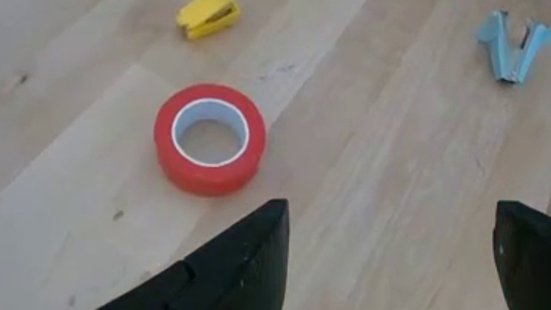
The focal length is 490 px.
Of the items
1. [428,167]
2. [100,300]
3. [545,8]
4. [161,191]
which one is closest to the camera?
[100,300]

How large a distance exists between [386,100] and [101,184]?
0.610 feet

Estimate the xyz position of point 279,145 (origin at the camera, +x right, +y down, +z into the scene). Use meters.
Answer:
(0.003, -0.006, 0.308)

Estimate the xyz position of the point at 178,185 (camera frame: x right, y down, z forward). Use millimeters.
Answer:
(-53, 17, 283)

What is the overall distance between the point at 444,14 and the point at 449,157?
0.417ft

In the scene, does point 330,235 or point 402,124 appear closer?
point 330,235

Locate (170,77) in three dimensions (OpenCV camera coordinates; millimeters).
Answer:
(-65, -49, 317)

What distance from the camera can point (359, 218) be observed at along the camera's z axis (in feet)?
0.968

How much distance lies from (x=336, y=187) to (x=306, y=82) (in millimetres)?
77

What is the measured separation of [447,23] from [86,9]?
261 millimetres

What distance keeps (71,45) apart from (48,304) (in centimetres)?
15.3

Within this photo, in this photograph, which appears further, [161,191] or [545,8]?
[545,8]

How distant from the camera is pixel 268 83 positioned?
0.324m

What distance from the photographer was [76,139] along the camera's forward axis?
0.293 meters

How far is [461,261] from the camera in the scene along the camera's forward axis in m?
0.292

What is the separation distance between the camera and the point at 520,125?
338mm

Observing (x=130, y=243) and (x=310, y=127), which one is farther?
(x=310, y=127)

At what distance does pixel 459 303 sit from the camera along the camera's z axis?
0.281 metres

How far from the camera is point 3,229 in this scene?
0.269 meters

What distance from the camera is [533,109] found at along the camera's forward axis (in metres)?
0.347

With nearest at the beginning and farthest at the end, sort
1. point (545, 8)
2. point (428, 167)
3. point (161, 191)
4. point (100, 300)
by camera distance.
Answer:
point (100, 300) → point (161, 191) → point (428, 167) → point (545, 8)

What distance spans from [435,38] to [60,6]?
0.858ft

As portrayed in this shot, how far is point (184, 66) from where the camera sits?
0.321 metres
